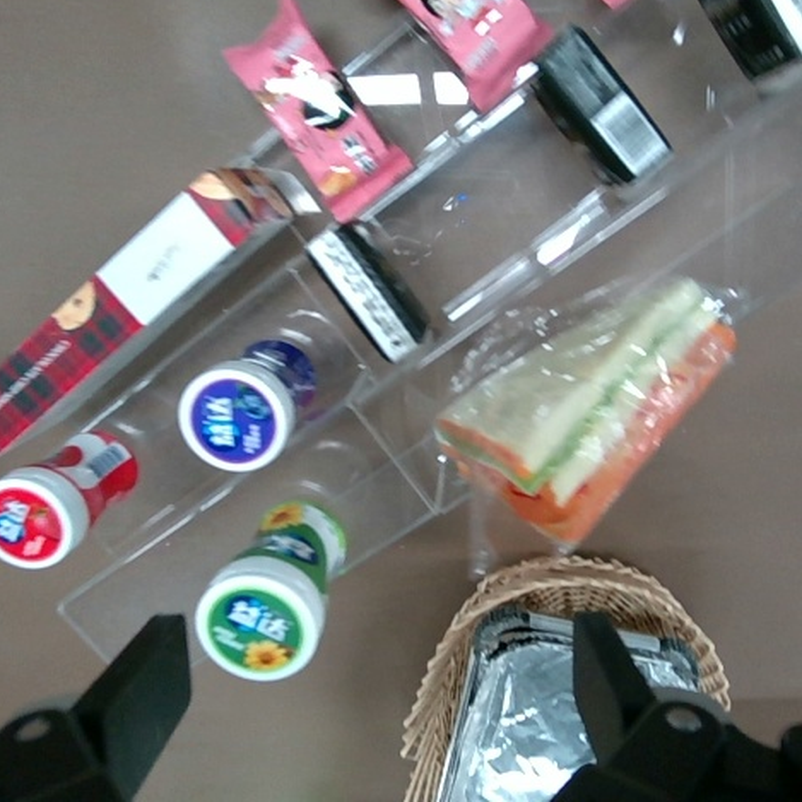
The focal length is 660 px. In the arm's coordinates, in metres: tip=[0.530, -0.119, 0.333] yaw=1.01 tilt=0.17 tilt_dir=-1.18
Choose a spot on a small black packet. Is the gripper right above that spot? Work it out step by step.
Small black packet: pixel (383, 306)
Where the gripper would land: (442, 414)
Offset right in the image ~ -0.031 m
Offset up in the image ~ 0.046 m
Image right, in the arm's axes = (cos(yaw), sin(yaw)) = (cos(1.01), sin(1.01)) = (0.532, 0.847)
Image up, in the arm's axes = (-sin(yaw), cos(yaw)) = (-0.847, 0.532)
Move = offset right * image right + offset up * image up = -0.031 * (0.532, 0.847) + 0.046 * (-0.847, 0.532) = (-0.055, -0.002) m
Target = tip + move = (0.530, -0.119) + (-0.055, -0.002) = (0.475, -0.121) m
Distance to move = sqrt((-0.055)**2 + (-0.002)**2) = 0.055 m
Lined up (within 0.02 m)? 0.055 >= 0.02, so no
